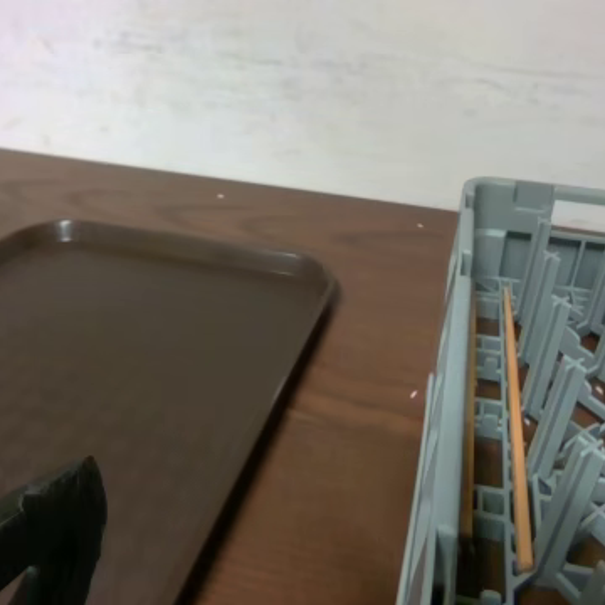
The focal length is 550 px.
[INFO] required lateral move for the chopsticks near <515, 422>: Right.
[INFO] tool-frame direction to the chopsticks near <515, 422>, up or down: Down.
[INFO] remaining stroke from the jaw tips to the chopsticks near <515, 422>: 188 mm.
